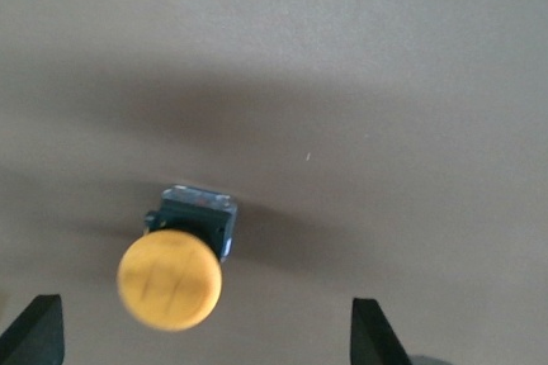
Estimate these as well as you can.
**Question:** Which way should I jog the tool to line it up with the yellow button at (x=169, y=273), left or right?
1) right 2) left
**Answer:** 2

